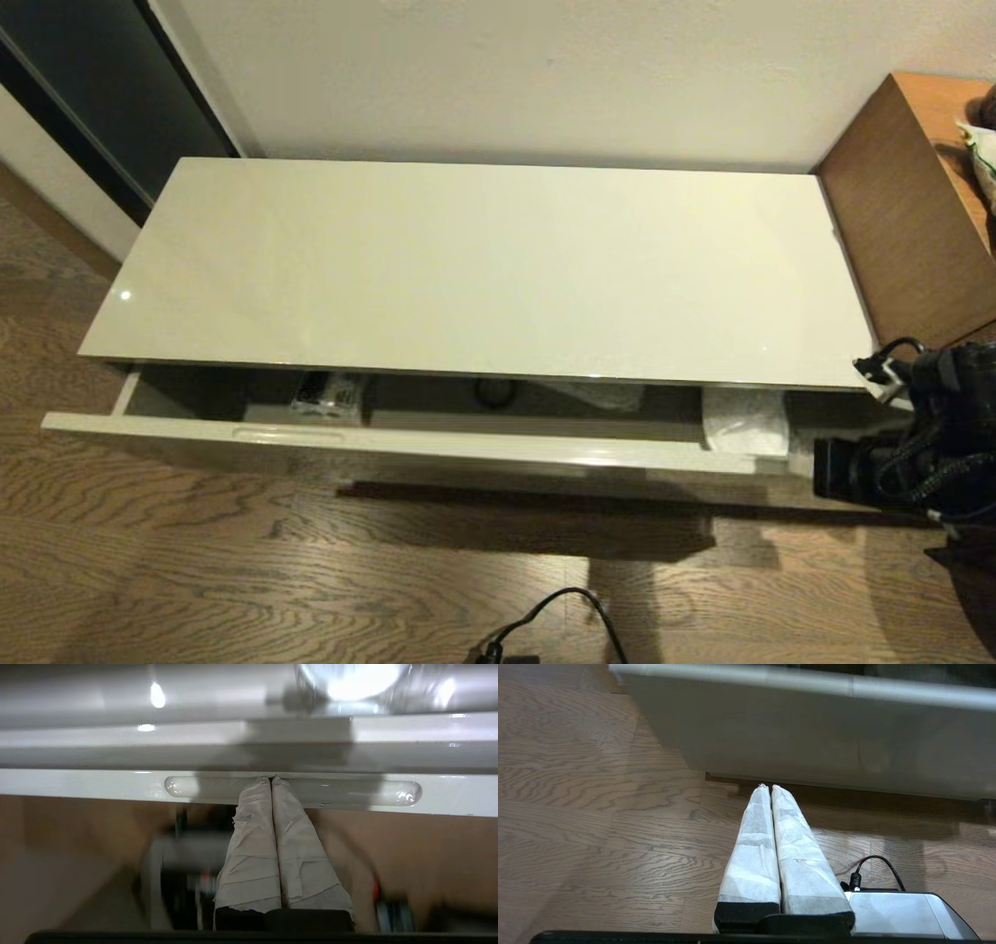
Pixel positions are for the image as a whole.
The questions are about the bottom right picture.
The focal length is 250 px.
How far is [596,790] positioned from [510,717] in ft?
1.820

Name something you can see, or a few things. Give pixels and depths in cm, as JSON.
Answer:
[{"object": "wooden floor", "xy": [595, 819], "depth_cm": 92.6}]

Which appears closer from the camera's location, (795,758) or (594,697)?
(795,758)

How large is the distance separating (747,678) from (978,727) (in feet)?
1.517

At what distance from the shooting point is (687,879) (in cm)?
84.9

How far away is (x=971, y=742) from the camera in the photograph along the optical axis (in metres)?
0.542

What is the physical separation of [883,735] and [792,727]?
7.90 inches

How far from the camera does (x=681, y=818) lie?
35.93 inches

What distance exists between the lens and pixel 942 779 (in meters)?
0.727

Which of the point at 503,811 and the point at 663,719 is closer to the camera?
the point at 663,719

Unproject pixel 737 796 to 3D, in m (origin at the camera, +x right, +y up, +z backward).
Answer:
(-0.038, 0.042, -0.929)

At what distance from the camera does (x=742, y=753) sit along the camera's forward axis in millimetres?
712

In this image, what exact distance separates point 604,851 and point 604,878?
0.312 ft

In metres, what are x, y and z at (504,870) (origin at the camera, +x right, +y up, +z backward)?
(-0.866, -0.224, -0.889)

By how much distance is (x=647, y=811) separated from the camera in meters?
0.925

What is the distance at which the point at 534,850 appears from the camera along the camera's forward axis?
90.4 cm

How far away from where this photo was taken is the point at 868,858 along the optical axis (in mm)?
850
